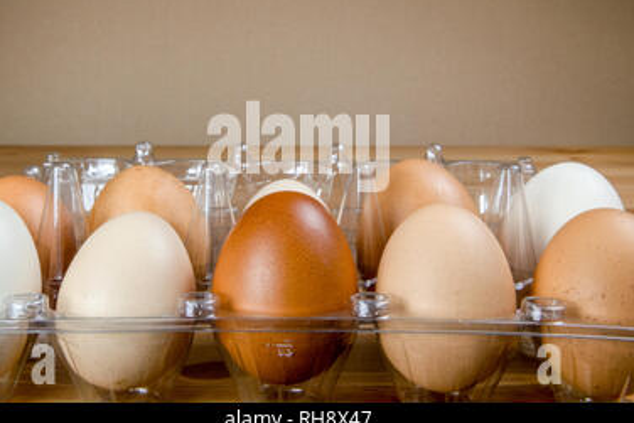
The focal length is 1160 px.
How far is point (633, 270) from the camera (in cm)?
34.7
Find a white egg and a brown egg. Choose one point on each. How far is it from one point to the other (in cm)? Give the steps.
White egg: at (125, 290), depth ≈ 34.8 cm
Brown egg: at (285, 285), depth ≈ 34.5 cm
Gap in the image plane ≈ 4.8 cm
Depth gap = 34.8 - 34.5 = 0.3 cm
Straight-line distance = √(gap in the image plane² + depth gap²) = √(4.8² + 0.3²) = 4.8 cm
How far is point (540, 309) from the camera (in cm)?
34.1
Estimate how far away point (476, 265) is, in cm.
35.1
